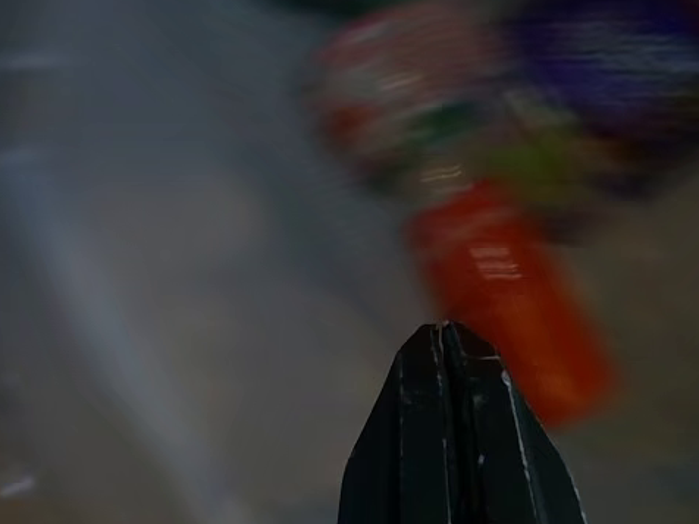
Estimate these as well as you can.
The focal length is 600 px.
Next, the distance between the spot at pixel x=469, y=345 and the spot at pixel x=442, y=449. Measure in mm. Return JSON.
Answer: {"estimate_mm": 23}
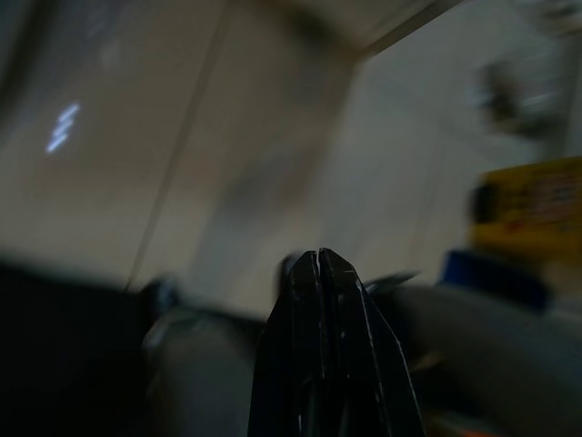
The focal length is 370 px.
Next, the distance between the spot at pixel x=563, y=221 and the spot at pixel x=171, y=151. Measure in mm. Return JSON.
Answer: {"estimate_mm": 813}
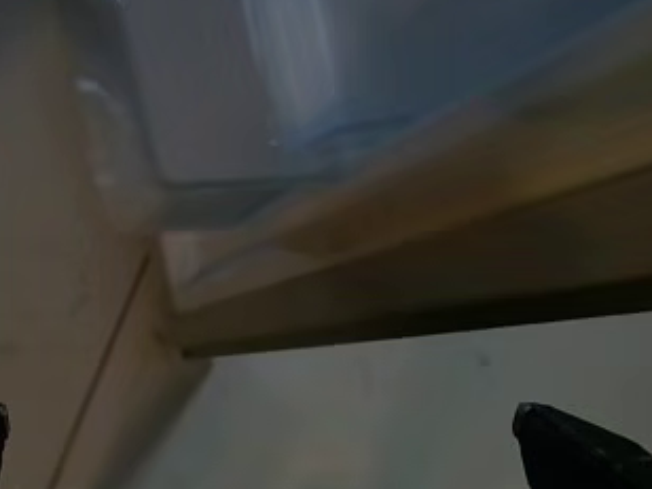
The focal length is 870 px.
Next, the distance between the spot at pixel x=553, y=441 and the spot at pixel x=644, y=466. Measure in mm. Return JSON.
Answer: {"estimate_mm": 14}
